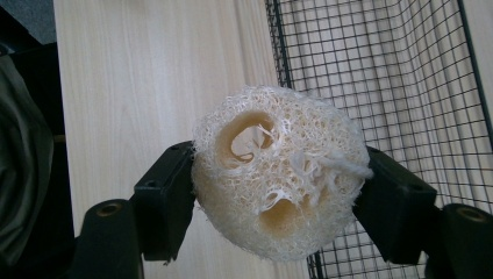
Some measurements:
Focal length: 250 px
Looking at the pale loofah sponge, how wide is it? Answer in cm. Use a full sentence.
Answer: A grasp on the pale loofah sponge requires a jaw opening of about 6 centimeters.
